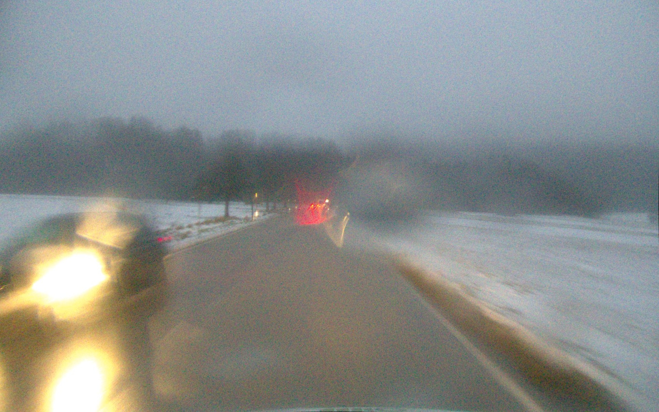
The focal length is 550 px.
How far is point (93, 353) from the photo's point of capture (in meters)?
5.94

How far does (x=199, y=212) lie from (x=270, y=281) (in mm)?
18147

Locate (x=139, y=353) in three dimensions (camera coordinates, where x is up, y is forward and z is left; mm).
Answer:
(-1522, 5859, 2069)

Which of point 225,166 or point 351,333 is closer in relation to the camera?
point 351,333

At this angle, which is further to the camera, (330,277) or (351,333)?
(330,277)

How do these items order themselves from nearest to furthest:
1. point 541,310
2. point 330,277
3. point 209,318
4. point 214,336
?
point 214,336 → point 209,318 → point 541,310 → point 330,277

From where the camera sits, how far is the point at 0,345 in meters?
7.40

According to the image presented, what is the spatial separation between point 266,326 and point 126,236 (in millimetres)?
4311

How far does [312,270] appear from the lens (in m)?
13.1

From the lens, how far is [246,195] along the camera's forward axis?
52.5 metres

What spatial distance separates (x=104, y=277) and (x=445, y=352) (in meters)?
4.99

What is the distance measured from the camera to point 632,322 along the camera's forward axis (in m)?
9.87

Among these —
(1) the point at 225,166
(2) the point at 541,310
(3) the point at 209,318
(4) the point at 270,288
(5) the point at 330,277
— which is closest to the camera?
(3) the point at 209,318

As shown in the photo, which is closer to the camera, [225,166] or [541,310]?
[541,310]

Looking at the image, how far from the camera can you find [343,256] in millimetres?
16089

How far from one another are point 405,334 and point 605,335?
2984 mm

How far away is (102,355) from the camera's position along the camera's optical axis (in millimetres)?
5836

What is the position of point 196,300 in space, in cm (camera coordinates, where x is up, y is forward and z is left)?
(-147, 872, 218)

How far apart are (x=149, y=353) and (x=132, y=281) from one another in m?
2.89

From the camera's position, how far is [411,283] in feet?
35.8

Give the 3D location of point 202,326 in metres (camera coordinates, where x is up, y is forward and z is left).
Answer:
(-1.49, 7.02, 1.68)

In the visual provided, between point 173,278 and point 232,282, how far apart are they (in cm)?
115

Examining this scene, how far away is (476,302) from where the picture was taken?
869 centimetres
